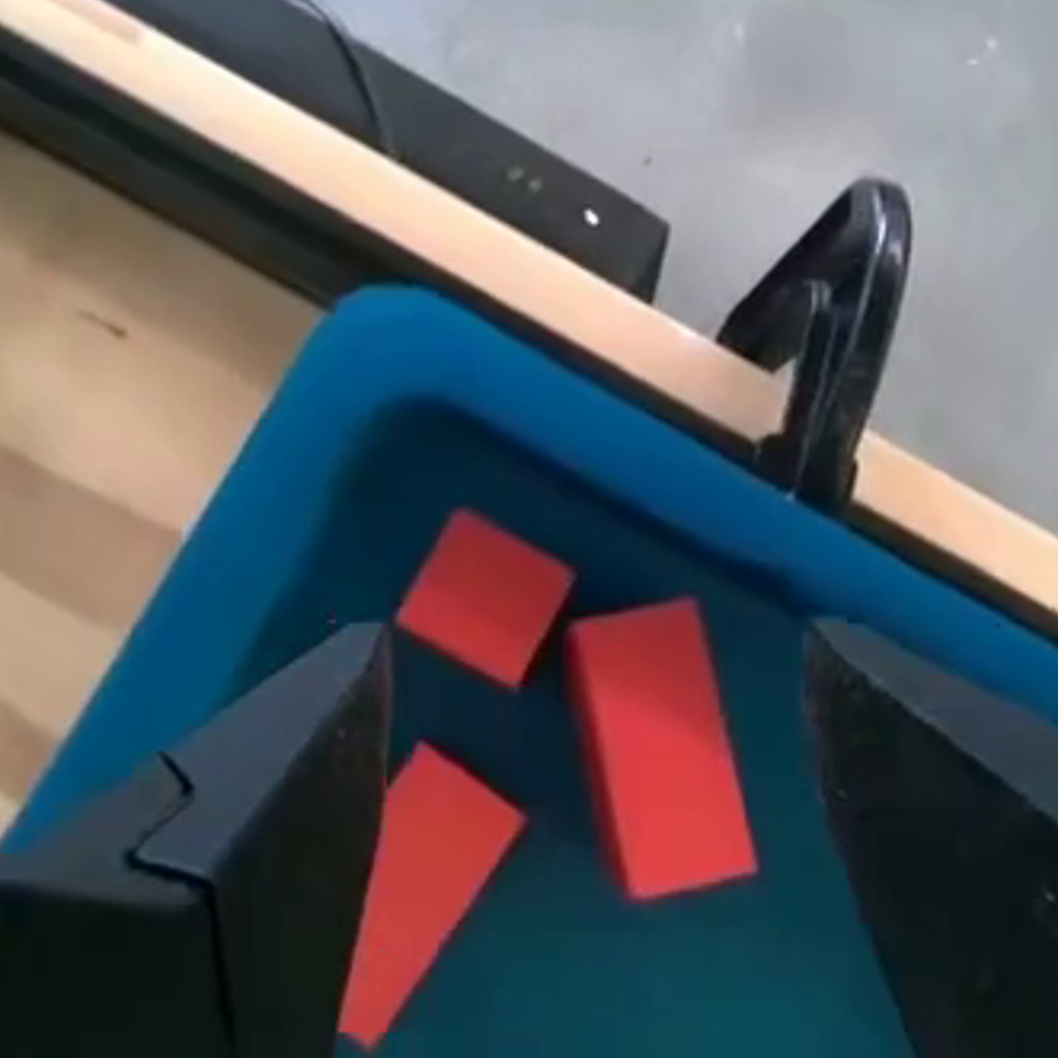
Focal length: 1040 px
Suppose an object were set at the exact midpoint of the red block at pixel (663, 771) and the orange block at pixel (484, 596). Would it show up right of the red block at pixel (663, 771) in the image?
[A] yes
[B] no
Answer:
[B]
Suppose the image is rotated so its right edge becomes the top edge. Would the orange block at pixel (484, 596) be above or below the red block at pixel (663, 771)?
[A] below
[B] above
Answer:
[A]
